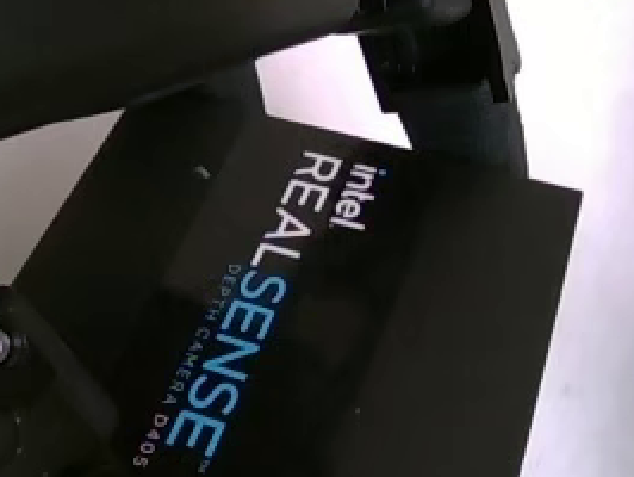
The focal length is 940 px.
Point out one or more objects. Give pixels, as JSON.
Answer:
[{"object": "lid", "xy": [337, 425]}]

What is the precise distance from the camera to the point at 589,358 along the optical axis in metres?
0.301

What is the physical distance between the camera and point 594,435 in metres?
0.289

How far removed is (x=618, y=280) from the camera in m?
0.319

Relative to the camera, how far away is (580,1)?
0.376 m

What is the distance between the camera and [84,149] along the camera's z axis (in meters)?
0.275
